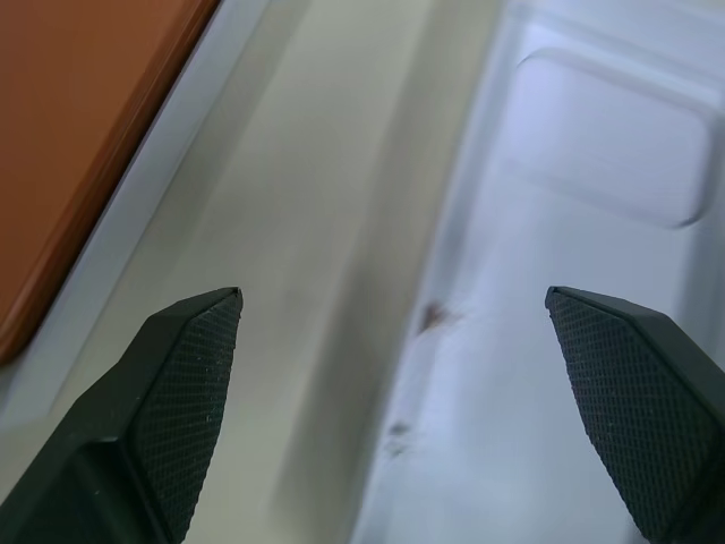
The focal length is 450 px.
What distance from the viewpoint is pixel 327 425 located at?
0.465ft

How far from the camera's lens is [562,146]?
0.552 feet

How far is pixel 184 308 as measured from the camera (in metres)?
0.080

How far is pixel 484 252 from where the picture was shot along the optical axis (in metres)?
0.156

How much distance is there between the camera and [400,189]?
16.0 centimetres

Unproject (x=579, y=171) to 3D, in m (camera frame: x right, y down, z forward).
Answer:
(0.084, -0.038, 0.168)

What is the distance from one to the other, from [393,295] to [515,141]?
7.4 centimetres

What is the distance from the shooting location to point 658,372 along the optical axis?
66 millimetres

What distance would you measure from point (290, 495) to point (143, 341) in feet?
0.297

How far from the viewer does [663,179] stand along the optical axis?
172mm

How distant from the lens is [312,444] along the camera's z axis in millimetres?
140

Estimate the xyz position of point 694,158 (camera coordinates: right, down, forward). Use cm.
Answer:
(13.4, -4.5, 17.5)

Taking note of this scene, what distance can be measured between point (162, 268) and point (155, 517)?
0.316 ft

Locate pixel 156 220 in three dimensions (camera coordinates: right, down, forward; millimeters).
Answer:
(-65, -16, 143)

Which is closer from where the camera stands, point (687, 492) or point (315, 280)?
point (687, 492)

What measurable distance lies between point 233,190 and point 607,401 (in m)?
0.124

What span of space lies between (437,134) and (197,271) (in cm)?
9.8

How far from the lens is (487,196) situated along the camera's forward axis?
160mm

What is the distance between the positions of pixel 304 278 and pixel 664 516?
4.42 inches

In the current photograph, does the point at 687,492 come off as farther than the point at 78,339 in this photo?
No

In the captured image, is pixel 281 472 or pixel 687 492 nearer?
pixel 687 492
